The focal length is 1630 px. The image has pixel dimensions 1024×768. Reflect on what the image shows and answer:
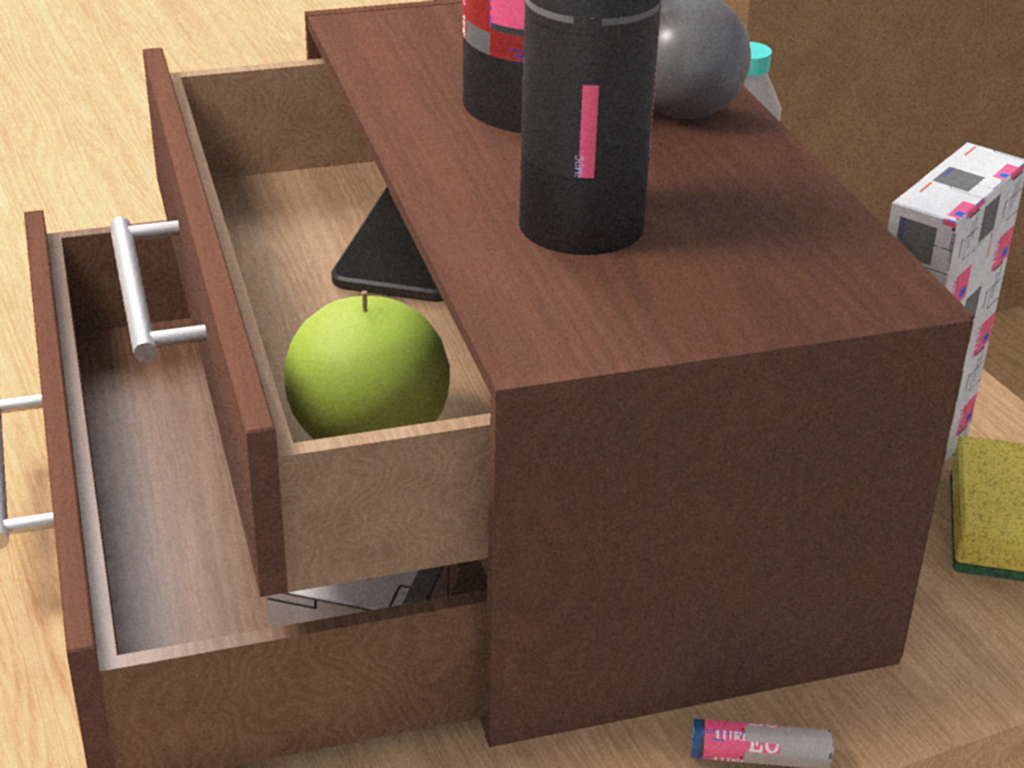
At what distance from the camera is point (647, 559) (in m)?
0.736

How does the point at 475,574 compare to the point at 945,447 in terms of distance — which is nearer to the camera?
the point at 945,447

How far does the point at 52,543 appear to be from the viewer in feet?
2.927

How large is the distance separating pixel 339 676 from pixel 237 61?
2.765ft

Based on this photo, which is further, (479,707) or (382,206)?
(382,206)

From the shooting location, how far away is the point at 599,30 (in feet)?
2.274

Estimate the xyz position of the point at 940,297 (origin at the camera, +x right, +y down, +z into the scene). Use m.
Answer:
(0.192, -0.039, 0.730)

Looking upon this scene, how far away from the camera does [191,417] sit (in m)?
0.976

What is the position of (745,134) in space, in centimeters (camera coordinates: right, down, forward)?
(12.5, -13.3, 86.7)

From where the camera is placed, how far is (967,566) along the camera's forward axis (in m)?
0.884

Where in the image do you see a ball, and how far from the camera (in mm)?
[699, 58], 836 mm

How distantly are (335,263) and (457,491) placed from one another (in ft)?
0.898

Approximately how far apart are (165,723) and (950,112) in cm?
172.4

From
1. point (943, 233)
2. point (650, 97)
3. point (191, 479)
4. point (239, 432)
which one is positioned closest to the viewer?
point (239, 432)

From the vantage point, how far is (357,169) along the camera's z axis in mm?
1036

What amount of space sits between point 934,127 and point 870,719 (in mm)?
1539

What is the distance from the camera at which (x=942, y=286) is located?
738 mm

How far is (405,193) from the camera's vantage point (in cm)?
80.2
